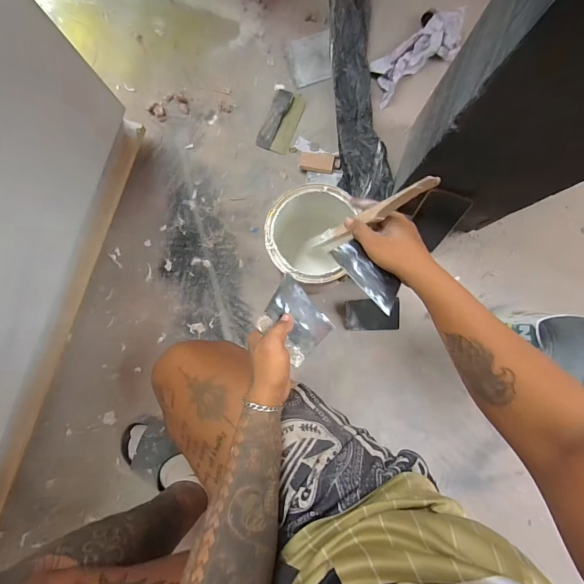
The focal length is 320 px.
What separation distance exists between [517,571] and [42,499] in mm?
931

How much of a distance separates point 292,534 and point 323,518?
41 mm

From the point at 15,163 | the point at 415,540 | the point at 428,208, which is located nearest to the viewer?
the point at 415,540

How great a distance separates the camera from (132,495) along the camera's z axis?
708 millimetres

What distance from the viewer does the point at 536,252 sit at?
75.7 cm

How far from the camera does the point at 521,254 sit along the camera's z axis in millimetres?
750

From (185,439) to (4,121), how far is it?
0.53 meters

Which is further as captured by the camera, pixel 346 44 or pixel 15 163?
pixel 346 44

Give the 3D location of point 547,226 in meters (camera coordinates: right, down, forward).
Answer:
(0.589, -0.148, 0.743)

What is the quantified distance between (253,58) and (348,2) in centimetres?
23.8

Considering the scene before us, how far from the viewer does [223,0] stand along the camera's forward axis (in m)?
0.81

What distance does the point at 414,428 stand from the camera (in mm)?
725

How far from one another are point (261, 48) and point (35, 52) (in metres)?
0.51

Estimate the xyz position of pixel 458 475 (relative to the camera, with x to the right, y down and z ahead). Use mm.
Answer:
(379, 419, 718)

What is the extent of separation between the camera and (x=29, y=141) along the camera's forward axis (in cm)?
49.3

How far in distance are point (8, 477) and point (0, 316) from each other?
0.42 m

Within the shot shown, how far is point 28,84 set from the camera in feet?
1.52

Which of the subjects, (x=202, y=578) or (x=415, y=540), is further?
(x=415, y=540)

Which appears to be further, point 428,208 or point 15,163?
point 428,208

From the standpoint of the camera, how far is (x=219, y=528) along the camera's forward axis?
30.9 cm

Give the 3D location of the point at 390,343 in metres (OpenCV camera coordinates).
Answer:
(0.222, 0.116, 0.715)

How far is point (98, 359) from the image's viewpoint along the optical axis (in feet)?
2.44

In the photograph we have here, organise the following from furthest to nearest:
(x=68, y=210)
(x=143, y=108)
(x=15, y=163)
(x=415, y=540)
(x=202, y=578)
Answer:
(x=143, y=108)
(x=68, y=210)
(x=15, y=163)
(x=415, y=540)
(x=202, y=578)
